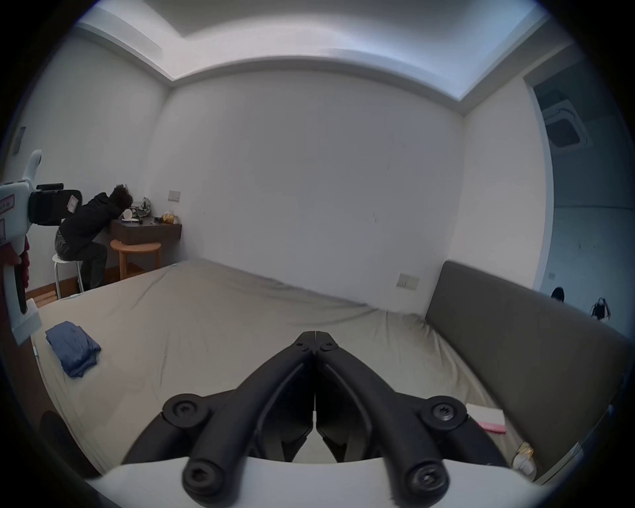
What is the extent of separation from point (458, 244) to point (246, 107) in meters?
2.07

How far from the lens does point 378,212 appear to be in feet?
4.24

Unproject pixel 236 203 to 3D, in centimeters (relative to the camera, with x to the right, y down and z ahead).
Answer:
(-63.9, -39.8, 135.9)

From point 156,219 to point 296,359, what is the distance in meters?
1.87

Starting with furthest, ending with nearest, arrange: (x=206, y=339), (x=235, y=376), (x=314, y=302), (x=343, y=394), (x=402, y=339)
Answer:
(x=314, y=302)
(x=402, y=339)
(x=206, y=339)
(x=235, y=376)
(x=343, y=394)

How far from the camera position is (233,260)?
1.43m

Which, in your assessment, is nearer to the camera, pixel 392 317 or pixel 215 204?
pixel 392 317

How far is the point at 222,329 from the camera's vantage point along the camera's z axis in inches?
27.06

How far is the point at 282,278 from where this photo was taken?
1417 millimetres

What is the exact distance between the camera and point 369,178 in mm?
1259

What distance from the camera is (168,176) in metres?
1.38

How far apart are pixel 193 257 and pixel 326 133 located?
1.53 m

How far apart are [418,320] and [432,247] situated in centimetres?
58.1

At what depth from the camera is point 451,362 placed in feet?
2.41

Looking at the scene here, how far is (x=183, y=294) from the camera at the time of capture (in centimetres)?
82.7

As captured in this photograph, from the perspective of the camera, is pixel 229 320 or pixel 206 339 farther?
pixel 229 320

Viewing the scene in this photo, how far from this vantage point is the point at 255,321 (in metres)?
0.83

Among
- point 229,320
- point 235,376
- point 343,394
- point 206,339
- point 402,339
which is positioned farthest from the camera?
point 402,339

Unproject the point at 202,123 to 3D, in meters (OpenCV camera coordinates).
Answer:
(-1.090, -1.236, 1.266)

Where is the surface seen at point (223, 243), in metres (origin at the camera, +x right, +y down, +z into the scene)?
(-0.774, -0.091, 1.416)

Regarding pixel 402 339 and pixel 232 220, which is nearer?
pixel 402 339

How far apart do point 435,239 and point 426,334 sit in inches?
28.15

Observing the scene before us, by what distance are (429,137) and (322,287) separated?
151.2 cm
